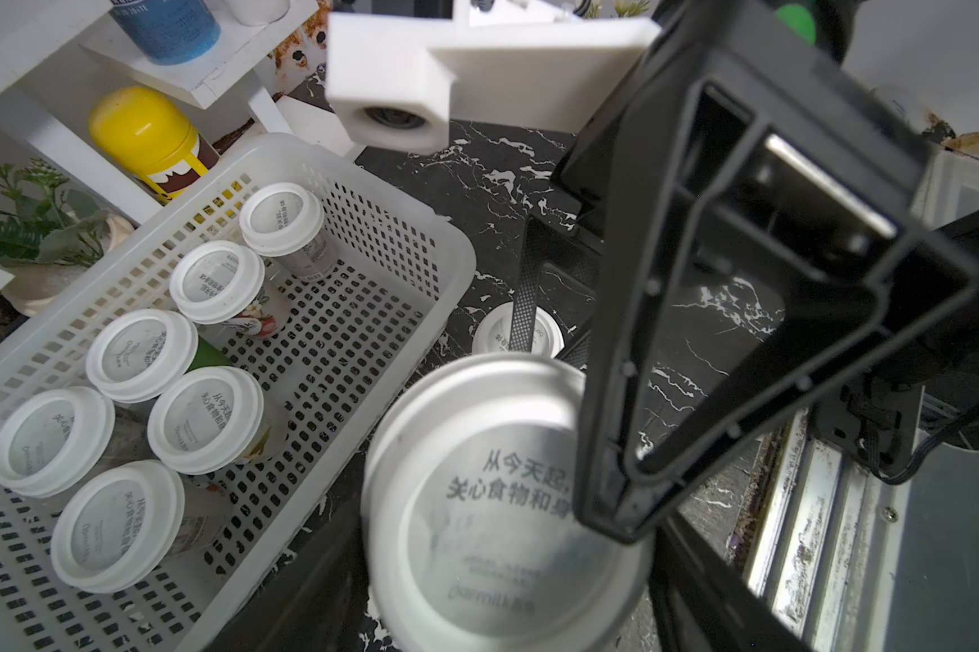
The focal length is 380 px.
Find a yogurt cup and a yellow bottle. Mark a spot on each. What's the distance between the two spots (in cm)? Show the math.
Yogurt cup: at (283, 232), depth ≈ 32.6 cm
Yellow bottle: at (137, 124), depth ≈ 33.0 cm
Difference in the image plane ≈ 15.9 cm
Depth difference = 33.0 - 32.6 = 0.4 cm
Total distance = sqrt(difference in the image plane^2 + depth difference^2) = sqrt(15.9^2 + 0.4^2) = 15.9 cm
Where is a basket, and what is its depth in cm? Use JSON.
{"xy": [336, 365], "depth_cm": 36.1}
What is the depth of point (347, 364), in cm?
36.1
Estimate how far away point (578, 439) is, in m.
0.081
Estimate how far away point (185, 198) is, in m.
0.323
